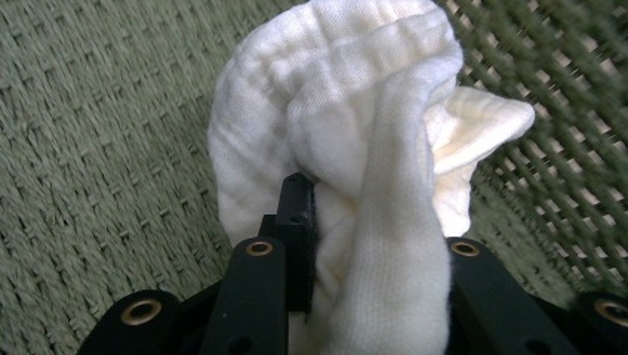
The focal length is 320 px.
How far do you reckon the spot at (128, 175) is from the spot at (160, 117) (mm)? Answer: 35 millimeters
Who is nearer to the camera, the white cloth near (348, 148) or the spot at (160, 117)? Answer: the white cloth near (348, 148)
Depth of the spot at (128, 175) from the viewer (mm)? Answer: 162 millimeters
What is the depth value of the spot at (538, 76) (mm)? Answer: 129 millimeters
